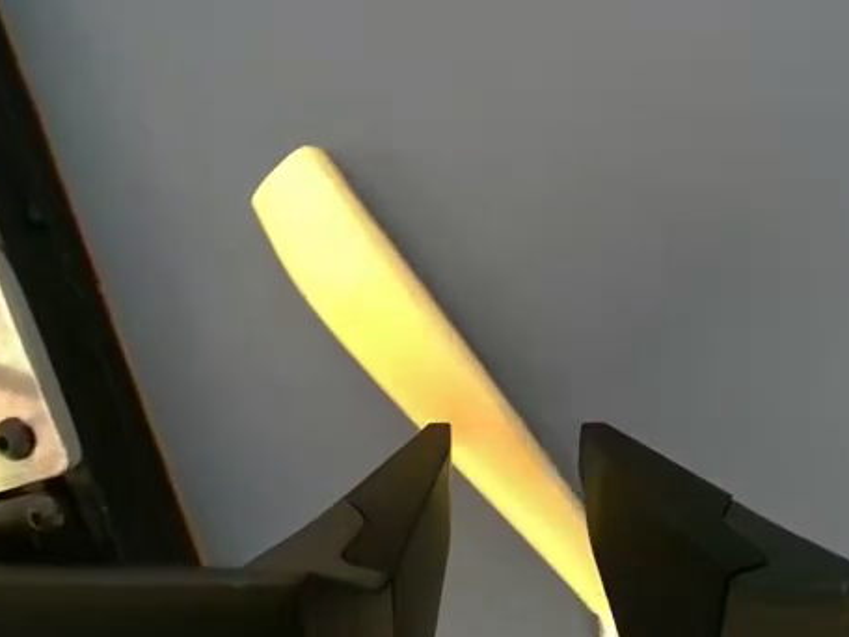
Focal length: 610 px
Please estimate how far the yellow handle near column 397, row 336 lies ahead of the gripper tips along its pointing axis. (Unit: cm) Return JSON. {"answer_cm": 2.0}
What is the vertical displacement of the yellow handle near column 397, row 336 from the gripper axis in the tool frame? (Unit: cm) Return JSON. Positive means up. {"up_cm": 1.4}
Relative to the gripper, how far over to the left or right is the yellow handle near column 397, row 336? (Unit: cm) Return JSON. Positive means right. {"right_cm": -2.2}
